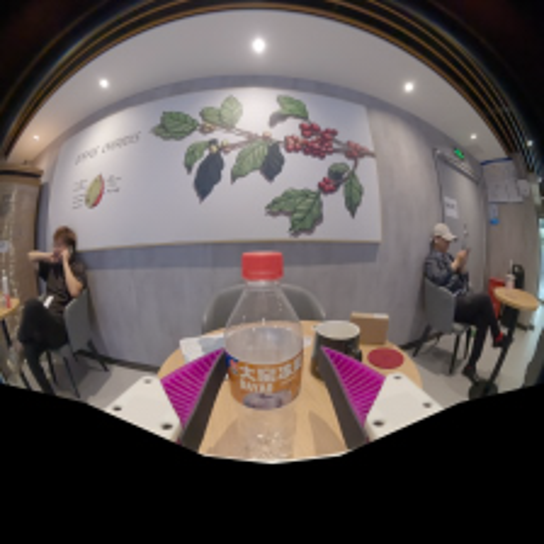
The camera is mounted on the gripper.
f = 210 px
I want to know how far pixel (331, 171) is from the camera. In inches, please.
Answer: 52.1in
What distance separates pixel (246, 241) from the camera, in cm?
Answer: 132.8cm
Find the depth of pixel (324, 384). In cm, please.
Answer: 34.9cm
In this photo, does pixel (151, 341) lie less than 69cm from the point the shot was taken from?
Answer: no
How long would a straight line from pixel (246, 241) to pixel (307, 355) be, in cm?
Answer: 98.1cm
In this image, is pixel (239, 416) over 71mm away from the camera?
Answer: yes
